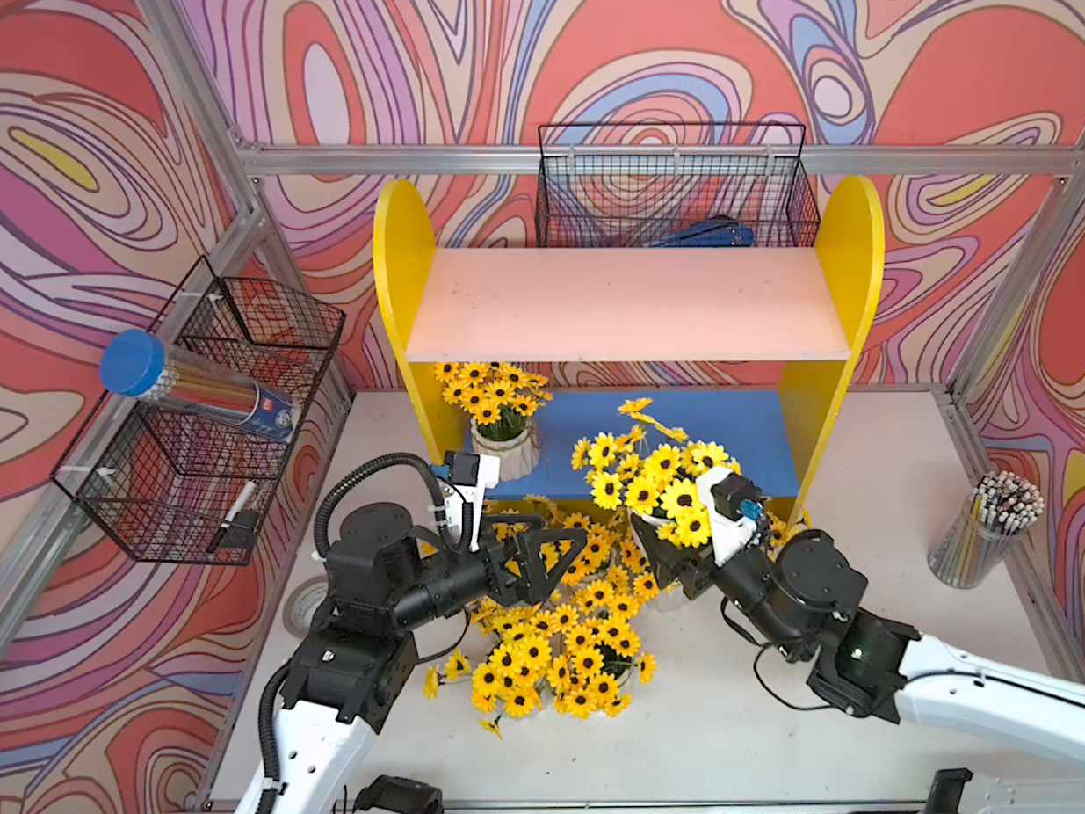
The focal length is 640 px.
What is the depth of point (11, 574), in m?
0.568
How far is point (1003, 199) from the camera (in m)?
0.985
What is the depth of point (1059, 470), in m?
0.987
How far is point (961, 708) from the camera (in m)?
0.497
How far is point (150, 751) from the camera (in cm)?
75.9
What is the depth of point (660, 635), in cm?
92.5
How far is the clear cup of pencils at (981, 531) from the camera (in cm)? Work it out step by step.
Physical size ~ 20.9 cm
Edge pixels: (936, 585), (1026, 477)
Size in pixels = sqrt((1026 - 936)**2 + (585 - 477)**2) = 141 px
Depth = focal length * physical size / size in pixels = 640 * 20.9 / 141 = 94.9 cm
